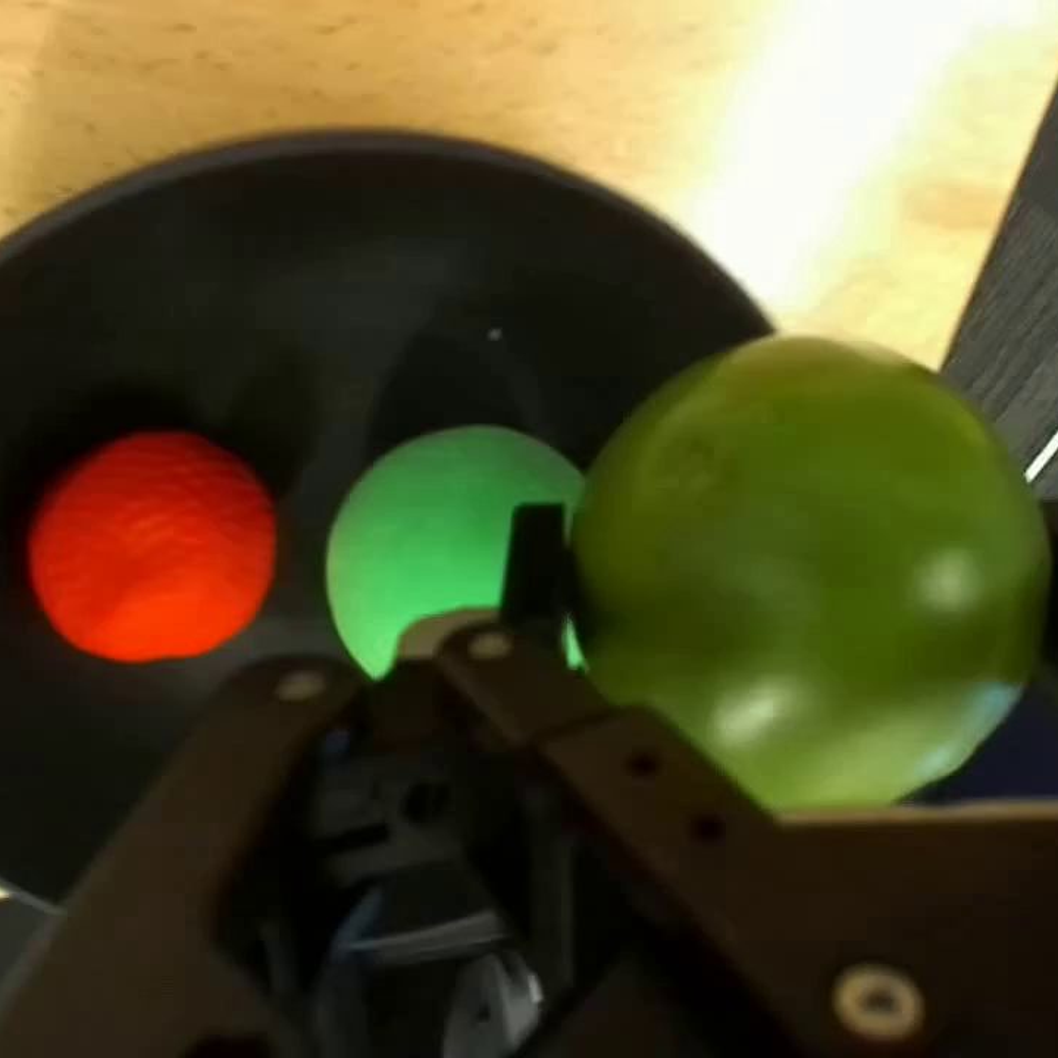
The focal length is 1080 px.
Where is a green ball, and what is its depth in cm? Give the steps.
Location: (811, 541)
Edges: (619, 431), (1012, 703)
Apparent span = √((1012 - 619)² + (703 - 431)²) = 478 px
Physical span ≈ 6.2 cm
Depth = focal length × physical span / apparent span = 1080 × 6.2 / 478 = 14.0 cm
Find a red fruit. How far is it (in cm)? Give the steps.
Location: (152, 526)
Edges: (152, 432), (152, 660)
Apparent span = 660 - 432 = 228 px
Physical span ≈ 4.3 cm
Depth = focal length × physical span / apparent span = 1080 × 4.3 / 228 = 20.4 cm
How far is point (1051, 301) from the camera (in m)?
1.222
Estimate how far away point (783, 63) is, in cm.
22.0
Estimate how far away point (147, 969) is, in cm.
7.7
